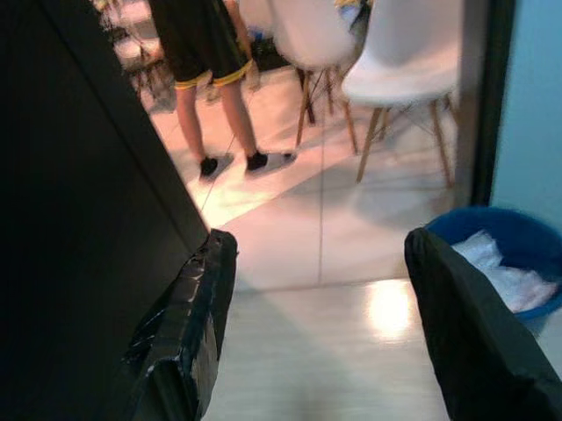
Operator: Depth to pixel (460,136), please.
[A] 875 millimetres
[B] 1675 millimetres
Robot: A
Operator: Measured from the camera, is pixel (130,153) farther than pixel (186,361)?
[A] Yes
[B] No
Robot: A
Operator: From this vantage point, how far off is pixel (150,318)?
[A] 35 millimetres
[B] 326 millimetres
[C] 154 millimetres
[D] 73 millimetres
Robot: D
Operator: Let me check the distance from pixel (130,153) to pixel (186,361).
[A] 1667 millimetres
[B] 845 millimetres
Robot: B
